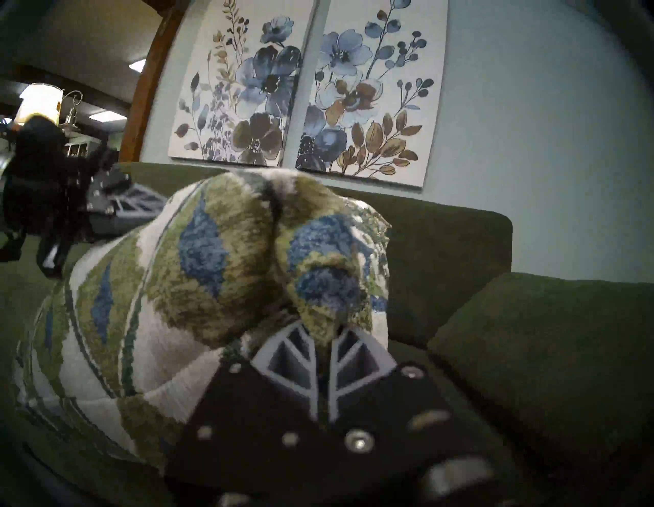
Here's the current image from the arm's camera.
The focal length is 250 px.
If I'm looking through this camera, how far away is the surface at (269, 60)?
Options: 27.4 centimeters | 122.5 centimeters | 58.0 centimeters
122.5 centimeters
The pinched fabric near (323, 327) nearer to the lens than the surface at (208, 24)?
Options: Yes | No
Yes
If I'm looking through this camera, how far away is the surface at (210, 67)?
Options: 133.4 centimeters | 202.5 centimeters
133.4 centimeters
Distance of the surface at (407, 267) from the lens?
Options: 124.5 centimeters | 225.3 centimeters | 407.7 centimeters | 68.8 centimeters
68.8 centimeters
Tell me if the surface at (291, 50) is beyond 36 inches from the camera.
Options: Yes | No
Yes
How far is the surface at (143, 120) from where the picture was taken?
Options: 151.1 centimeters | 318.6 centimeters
151.1 centimeters
